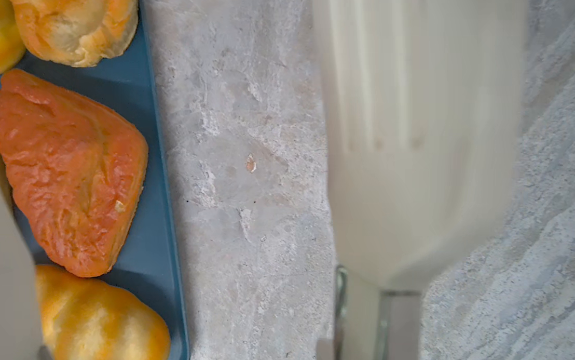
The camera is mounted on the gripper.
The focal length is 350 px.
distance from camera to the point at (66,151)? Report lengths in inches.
7.9 inches.
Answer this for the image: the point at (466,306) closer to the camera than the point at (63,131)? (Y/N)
N.
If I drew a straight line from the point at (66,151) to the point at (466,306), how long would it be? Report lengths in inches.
12.0 inches.
